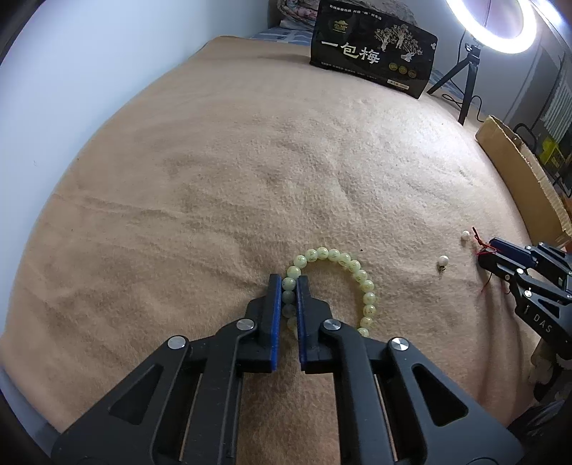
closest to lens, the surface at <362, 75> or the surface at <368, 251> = the surface at <368, 251>
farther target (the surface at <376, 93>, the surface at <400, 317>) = the surface at <376, 93>
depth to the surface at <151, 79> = 25.6 cm
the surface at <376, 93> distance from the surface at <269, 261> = 32.3 cm
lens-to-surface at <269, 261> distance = 12.4 cm
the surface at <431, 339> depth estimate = 10.4 cm
